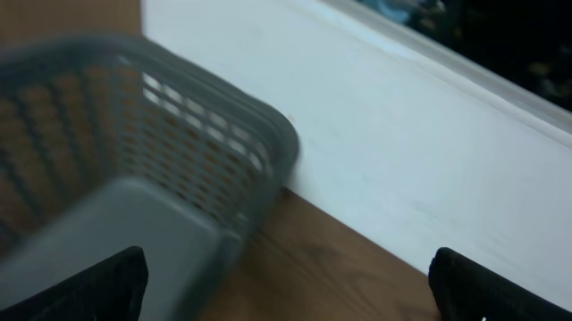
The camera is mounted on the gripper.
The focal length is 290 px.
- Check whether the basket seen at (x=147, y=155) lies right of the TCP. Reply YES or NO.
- NO
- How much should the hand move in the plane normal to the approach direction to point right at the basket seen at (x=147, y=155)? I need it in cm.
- The sideways and vertical offset from the gripper's axis to the basket seen at (x=147, y=155) is 22.7 centimeters to the left and 12.5 centimeters down.
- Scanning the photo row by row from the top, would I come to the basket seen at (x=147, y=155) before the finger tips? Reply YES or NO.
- YES.
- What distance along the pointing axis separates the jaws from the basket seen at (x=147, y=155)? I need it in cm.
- The approach depth from the fingertips to the basket seen at (x=147, y=155) is about 35.1 centimeters.
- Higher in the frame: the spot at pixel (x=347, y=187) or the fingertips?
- In the frame, the spot at pixel (x=347, y=187) appears higher than the fingertips.
